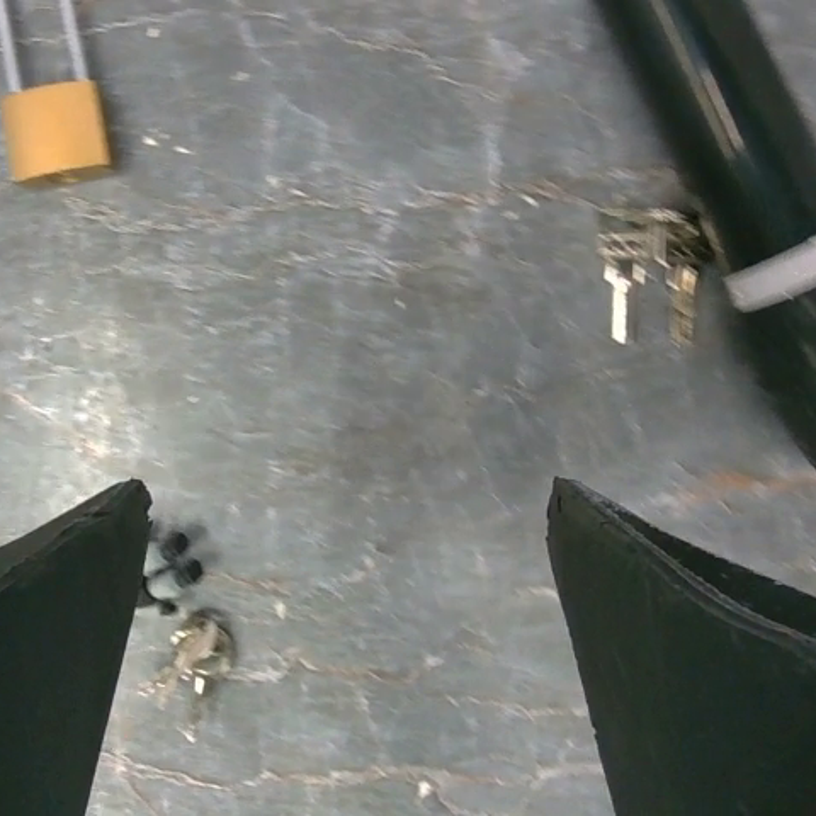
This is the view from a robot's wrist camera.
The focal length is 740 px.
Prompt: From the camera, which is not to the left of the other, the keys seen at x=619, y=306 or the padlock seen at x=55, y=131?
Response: The keys

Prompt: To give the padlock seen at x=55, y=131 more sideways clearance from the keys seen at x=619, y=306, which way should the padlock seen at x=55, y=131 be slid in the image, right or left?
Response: Left

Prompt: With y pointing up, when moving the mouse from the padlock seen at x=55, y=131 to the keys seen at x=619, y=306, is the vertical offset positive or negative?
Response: Negative

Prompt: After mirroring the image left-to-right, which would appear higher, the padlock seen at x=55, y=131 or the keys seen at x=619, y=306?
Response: The padlock

